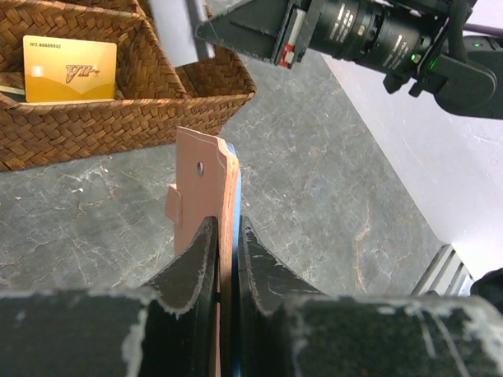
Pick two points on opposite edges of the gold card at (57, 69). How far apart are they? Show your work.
True size ≈ 8.2 cm
Edges: (25, 69), (115, 69)
Size in pixels = 115 - 25 = 90 px
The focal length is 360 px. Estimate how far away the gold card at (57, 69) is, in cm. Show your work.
Distance from the camera = focal length × true size / size in pixels = 360 × 8.2 / 90 = 32.8 cm
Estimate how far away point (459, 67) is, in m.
0.287
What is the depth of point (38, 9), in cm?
26.2
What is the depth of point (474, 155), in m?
0.680
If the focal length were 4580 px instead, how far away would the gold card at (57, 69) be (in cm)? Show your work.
Distance from the camera = focal length × true size / size in pixels = 4580 × 8.2 / 90 = 417.3 cm
